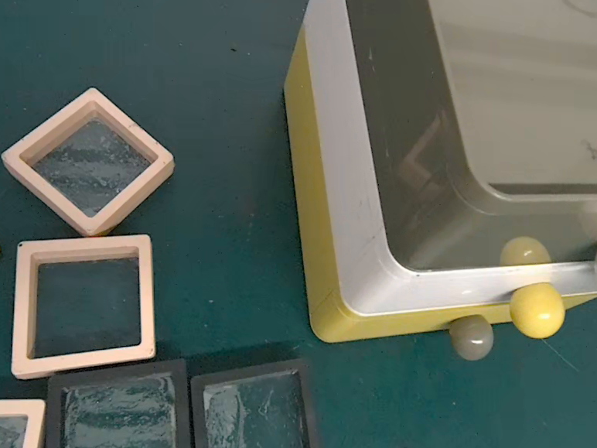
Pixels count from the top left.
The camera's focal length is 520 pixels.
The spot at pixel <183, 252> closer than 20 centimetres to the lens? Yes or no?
No
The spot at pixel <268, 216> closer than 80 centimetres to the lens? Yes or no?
Yes
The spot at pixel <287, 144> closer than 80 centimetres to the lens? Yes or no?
Yes
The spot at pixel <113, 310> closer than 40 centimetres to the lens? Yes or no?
Yes
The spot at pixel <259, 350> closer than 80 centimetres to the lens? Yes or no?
Yes
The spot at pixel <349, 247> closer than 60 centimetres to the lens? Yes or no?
Yes
